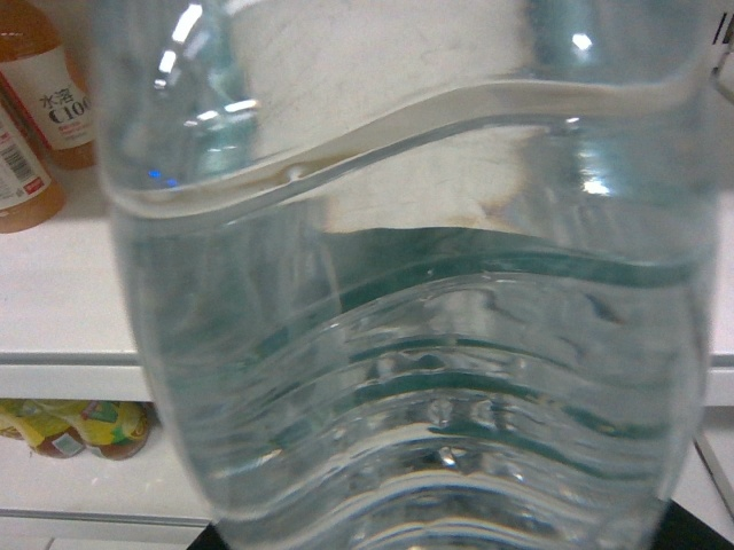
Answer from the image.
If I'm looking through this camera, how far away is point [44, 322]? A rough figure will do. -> 12 inches.
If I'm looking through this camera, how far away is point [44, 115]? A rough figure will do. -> 16 inches.
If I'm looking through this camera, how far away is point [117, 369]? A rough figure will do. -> 11 inches.
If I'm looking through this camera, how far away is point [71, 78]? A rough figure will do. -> 16 inches.
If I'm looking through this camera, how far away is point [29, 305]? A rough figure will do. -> 13 inches.
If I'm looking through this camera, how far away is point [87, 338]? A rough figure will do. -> 11 inches.
